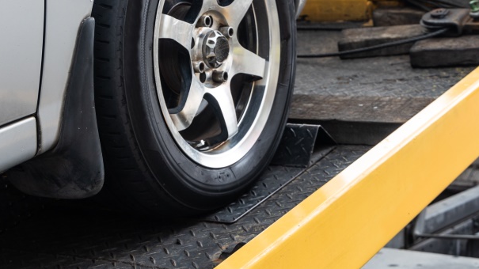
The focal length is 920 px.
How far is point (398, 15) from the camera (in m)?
3.457
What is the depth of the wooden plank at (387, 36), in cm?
309.6
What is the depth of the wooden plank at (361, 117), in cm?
230.7
